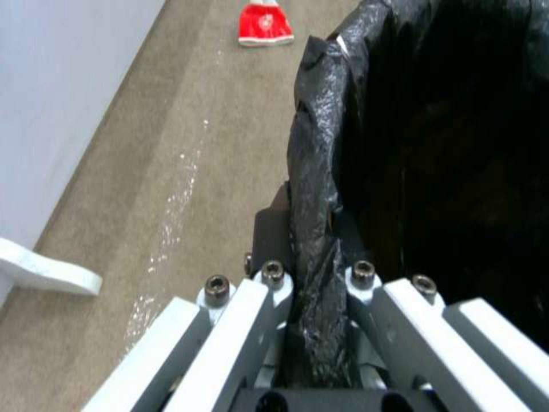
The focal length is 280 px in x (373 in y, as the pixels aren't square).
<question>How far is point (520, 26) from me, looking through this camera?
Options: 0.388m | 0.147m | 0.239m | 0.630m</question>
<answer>0.147m</answer>
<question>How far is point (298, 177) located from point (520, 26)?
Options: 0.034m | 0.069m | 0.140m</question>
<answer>0.140m</answer>
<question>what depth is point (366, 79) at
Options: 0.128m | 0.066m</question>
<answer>0.128m</answer>
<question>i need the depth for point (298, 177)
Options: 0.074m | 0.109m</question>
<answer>0.109m</answer>
